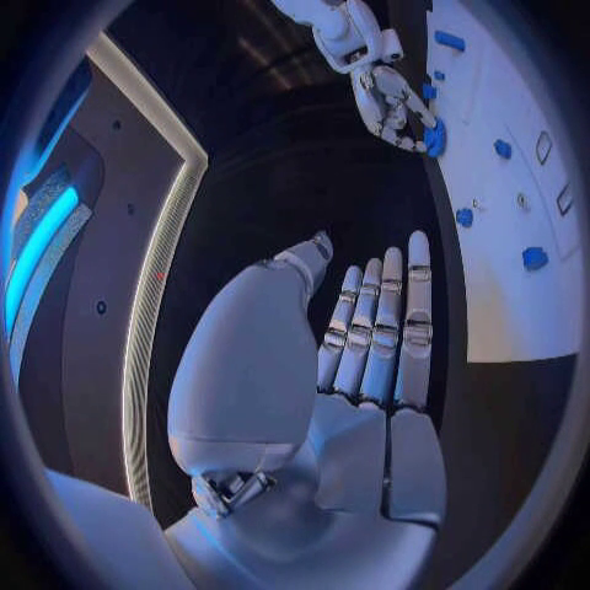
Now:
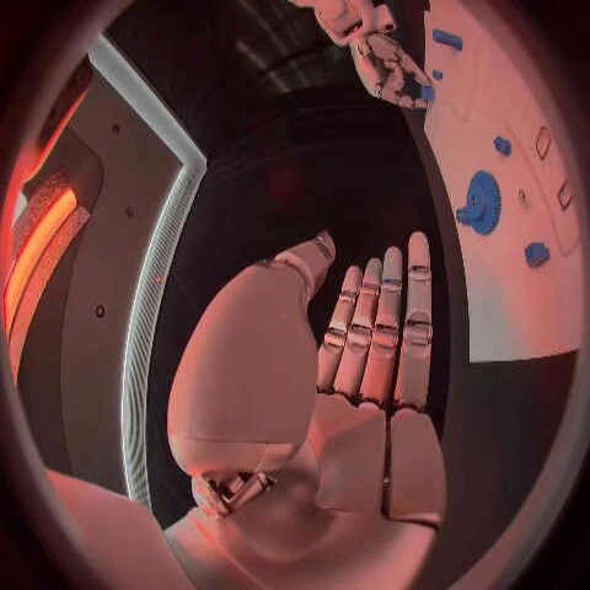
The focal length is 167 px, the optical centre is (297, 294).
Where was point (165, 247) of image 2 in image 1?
[165, 245]
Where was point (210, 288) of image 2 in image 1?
[211, 286]
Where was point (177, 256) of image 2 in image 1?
[178, 254]
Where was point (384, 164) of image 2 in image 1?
[384, 163]
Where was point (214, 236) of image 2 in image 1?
[215, 234]
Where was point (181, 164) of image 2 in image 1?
[182, 161]
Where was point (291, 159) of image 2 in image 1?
[292, 157]
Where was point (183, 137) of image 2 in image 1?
[184, 134]
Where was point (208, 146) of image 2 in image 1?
[209, 143]
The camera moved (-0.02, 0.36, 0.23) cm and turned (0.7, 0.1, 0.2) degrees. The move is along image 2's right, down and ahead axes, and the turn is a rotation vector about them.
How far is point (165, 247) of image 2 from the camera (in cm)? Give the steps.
Match in image 1: (165, 245)
Lens distortion: too large to triangulate
Depth by eye ~ 94.1 cm
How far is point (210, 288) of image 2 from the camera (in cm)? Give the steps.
Match in image 1: (211, 286)
Lens distortion: too large to triangulate
Depth by eye ~ 73.7 cm
